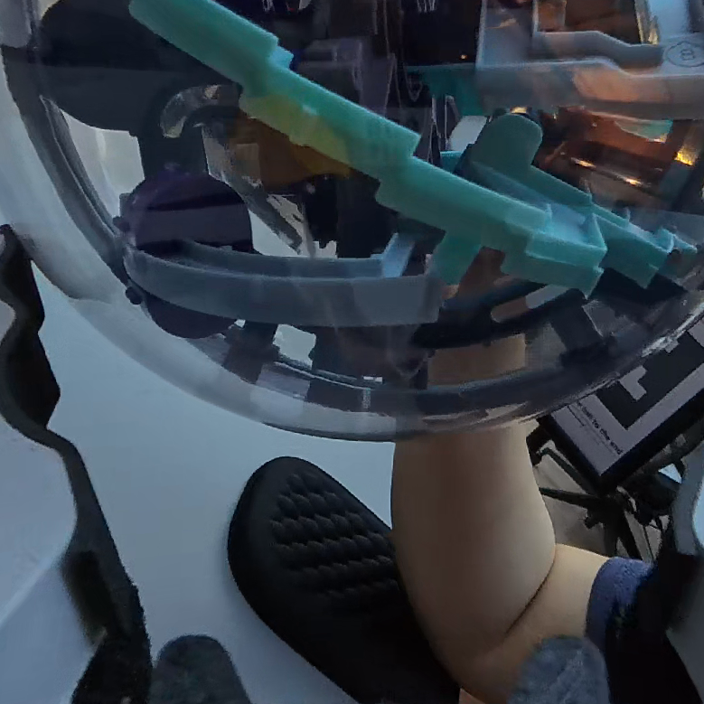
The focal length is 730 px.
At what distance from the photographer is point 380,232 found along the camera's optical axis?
0.102 m

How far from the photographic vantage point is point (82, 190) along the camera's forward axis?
4.20 inches

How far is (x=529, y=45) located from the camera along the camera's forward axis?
9.5 cm

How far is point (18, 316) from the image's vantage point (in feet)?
0.338

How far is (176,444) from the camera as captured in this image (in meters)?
0.459

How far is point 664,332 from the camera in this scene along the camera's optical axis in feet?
0.375

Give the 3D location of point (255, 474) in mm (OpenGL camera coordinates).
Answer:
(-59, -74, -486)

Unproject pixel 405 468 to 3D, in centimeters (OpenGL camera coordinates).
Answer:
(3.3, -6.3, -43.0)

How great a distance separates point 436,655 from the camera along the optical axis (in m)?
0.482

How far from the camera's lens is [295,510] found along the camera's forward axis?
475 mm

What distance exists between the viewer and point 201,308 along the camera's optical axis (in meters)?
0.110
